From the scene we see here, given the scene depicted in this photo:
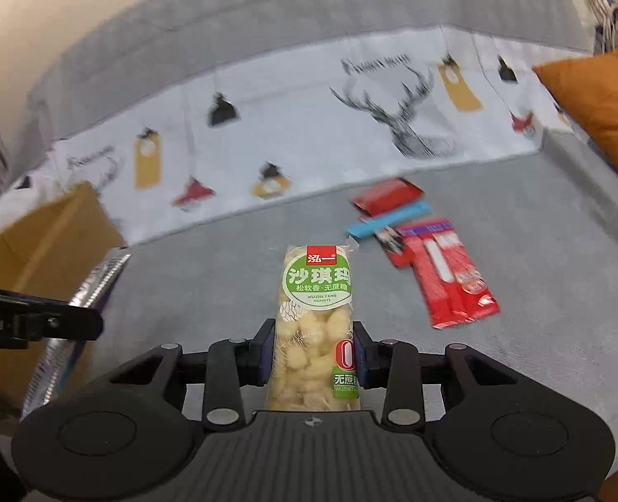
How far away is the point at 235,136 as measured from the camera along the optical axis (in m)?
0.500

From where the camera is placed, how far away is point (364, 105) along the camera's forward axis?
1.605ft

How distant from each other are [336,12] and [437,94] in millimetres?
251

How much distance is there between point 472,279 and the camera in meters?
0.259

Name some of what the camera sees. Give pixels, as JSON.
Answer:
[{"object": "clear green-labelled puffed-snack bag", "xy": [315, 328]}]

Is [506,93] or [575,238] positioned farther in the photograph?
[506,93]

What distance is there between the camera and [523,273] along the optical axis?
0.834ft

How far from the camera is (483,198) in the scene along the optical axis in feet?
1.149

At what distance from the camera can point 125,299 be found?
357mm

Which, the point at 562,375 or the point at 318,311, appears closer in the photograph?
the point at 318,311

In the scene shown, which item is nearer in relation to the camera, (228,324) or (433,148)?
(228,324)

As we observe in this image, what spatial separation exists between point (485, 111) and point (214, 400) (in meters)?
0.609

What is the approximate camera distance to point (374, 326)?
0.258 metres

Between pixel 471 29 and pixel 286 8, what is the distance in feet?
1.270

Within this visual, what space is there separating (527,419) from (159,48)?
72.0 centimetres

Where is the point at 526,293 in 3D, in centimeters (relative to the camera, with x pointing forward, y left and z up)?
(23.7, -20.7, -4.0)

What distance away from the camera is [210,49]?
0.482 m

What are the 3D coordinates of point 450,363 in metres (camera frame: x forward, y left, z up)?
(0.079, -0.041, -0.033)
